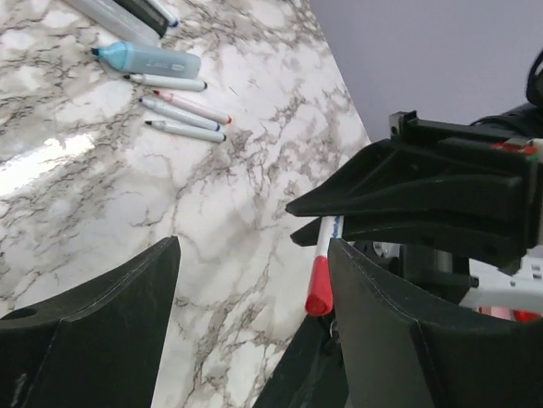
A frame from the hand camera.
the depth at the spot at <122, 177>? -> 28.0 centimeters from the camera.
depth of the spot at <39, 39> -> It's 25.2 centimeters away.
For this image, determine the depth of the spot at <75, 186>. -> I'd say 25.1 centimeters.
